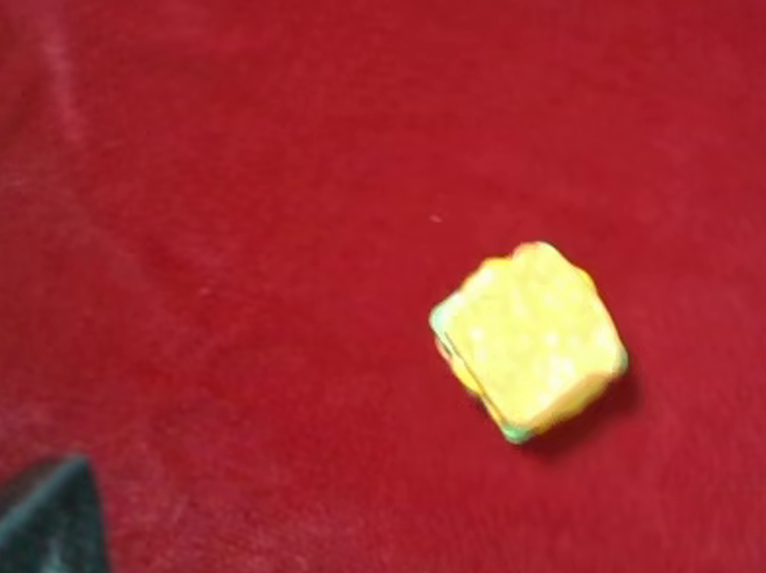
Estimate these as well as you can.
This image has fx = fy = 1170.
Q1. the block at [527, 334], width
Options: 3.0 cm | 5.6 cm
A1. 5.6 cm

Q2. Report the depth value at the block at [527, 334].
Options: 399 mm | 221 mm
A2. 399 mm

